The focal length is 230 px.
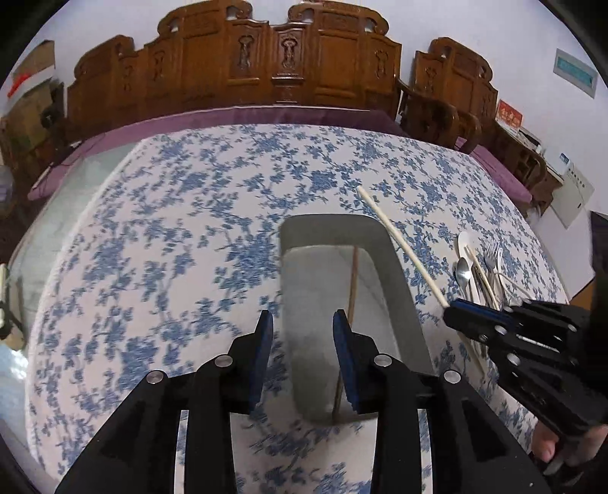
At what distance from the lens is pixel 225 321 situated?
0.749ft

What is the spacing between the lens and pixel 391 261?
0.24 m

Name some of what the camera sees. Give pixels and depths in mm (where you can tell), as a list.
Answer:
- brown chopstick (353, 281): 269 mm
- grey metal tray (399, 278): 230 mm
- pale chopstick (414, 260)

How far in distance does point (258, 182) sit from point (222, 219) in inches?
3.99

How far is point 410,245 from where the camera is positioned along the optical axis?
31.6 cm

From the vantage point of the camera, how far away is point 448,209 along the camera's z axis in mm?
387

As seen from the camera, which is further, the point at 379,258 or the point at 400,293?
the point at 379,258

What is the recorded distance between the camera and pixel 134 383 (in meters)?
0.17

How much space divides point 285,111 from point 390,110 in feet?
1.93

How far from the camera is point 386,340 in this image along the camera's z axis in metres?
0.23

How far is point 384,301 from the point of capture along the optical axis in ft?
0.84

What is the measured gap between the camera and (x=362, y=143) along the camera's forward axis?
510 millimetres

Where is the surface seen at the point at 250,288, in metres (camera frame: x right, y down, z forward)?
(-0.059, 0.034, 0.255)

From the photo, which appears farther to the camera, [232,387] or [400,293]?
[400,293]

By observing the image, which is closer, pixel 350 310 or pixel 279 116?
pixel 350 310

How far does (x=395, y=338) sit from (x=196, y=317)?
21.6 centimetres

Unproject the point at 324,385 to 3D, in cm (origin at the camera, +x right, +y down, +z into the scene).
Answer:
(2.0, 12.0, 19.6)

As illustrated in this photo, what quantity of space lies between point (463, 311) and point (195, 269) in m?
0.28
